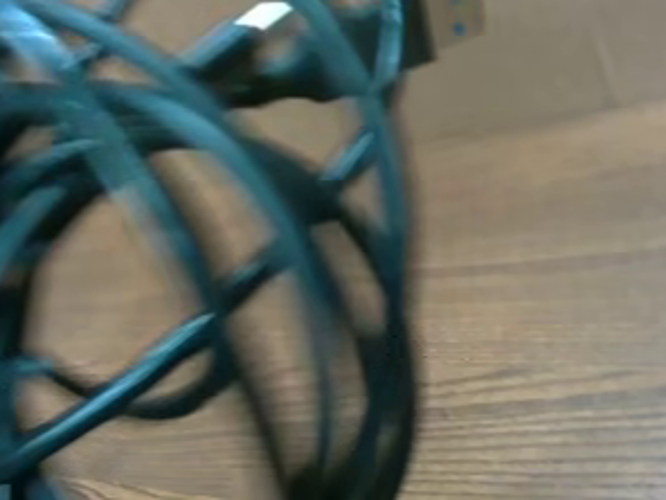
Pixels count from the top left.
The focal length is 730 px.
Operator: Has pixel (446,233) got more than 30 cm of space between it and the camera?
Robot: Yes
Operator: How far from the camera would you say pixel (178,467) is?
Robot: About 57.3 cm
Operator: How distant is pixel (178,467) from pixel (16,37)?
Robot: About 50.4 cm
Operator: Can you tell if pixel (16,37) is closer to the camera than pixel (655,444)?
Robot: Yes
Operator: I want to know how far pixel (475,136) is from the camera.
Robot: About 67.1 cm
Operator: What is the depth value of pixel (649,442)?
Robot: About 39.8 cm
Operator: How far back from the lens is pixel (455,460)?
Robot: About 45.3 cm
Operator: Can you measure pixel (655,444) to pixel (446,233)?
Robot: About 25.3 cm
